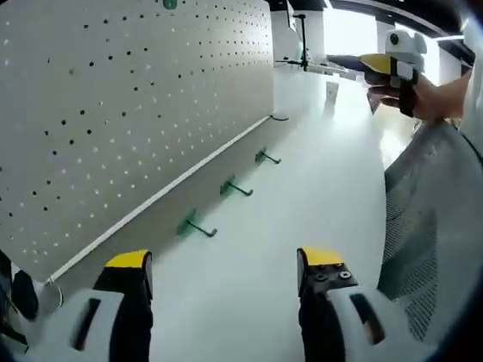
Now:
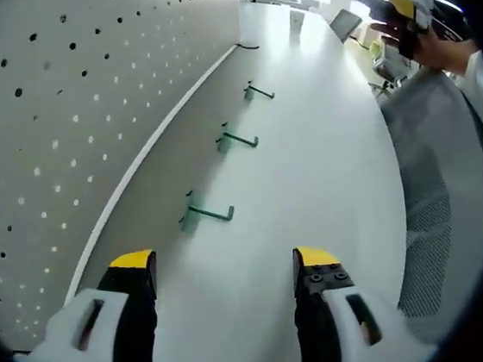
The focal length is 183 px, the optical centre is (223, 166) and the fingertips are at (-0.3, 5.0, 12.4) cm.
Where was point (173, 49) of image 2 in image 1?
[206, 118]
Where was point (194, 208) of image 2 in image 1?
[190, 223]
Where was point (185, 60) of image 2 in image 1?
[216, 127]
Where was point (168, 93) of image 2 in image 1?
[189, 155]
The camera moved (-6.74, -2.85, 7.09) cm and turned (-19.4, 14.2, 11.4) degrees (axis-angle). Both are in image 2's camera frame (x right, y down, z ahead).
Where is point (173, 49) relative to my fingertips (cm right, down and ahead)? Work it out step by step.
In image 1: (206, 118)
Lens distortion: too large to triangulate
Depth by eye ≈ 19.1 cm
Right of the camera ≈ -6.2 cm
Down from the camera ≈ -14.9 cm
From the fingertips = (right, down, depth) - fingertips = (-6.2, -14.9, 19.1) - (-0.3, 5.0, 12.4) = (-5.9, -19.9, 6.7) cm
Between the fingers? no
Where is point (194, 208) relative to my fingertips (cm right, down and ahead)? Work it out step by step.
In image 1: (190, 223)
Lens distortion: small
Corrected for the turn = (190, 223) rotated by (19.4, -14.2, -11.4) degrees = (149, 171)
Disparity in x = 149 - 194 = -45 px
Pixels from centre = 149 - 223 = -74 px
Depth = (focal length · move right - pixels from centre · move ahead) / disparity = (183 · (-6.74) - (-74) · 7.09) / (-45) = (-1233.42 - (-524.66)) / (-45) = -708.76 / (-45) = 15.8 cm
Right of the camera = (x - centre x) · depth / focal length = (194 - 223) · 15.8 / 183 = -2.5 cm
Down from the camera = (y - centre y) · depth / focal length = (208 - 166) · 15.8 / 183 = 3.6 cm
From the fingertips = (right, down, depth) - fingertips = (-2.5, 3.6, 15.8) - (-0.3, 5.0, 12.4) = (-2.2, -1.4, 3.4) cm
Between the fingers? no
